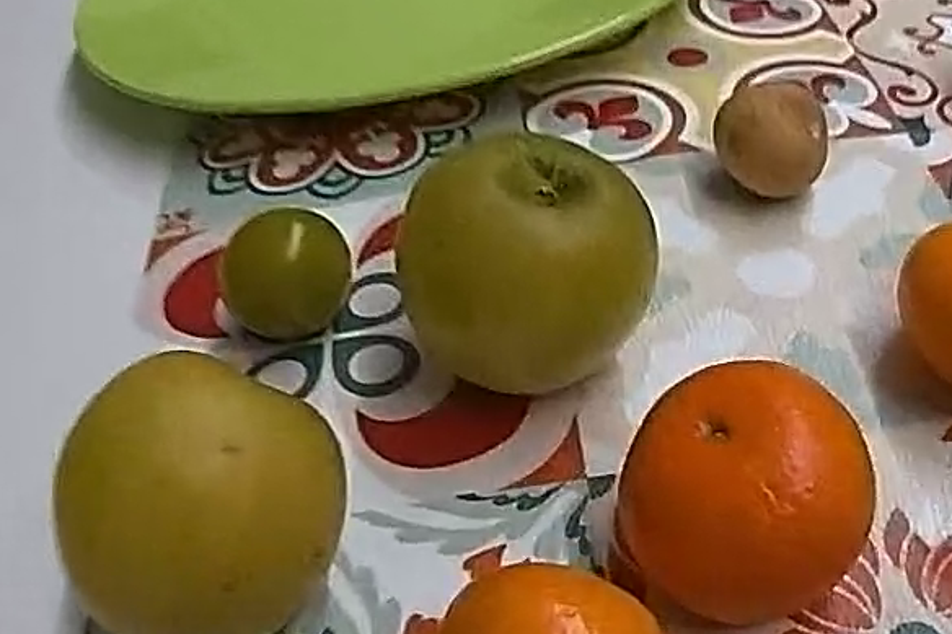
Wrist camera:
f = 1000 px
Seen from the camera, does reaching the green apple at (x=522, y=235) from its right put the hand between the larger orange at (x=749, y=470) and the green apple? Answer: yes
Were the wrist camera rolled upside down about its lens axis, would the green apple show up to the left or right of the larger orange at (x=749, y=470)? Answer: right
